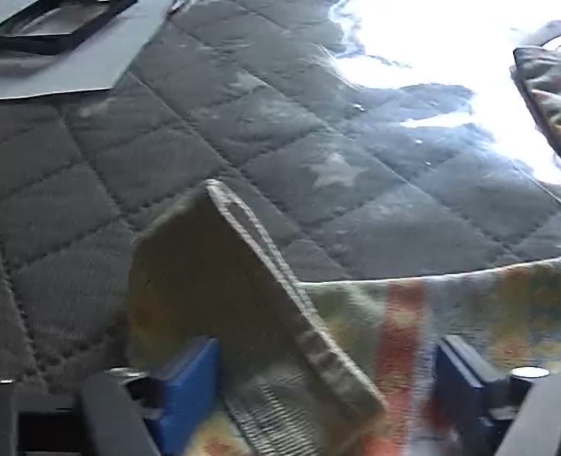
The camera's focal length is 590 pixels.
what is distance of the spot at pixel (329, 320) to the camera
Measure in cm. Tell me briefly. About 17.9 cm from the camera.
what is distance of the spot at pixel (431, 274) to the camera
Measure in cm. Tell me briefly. About 19.9 cm from the camera.
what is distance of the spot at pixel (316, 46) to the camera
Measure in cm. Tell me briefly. About 35.2 cm from the camera.
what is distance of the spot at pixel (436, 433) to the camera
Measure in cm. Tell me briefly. About 14.4 cm from the camera.
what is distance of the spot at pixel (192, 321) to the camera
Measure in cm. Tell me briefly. About 16.3 cm from the camera.
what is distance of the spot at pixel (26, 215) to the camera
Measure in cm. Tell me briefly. About 24.0 cm from the camera.
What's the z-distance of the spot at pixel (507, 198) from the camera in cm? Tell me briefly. Close to 22.8 cm.
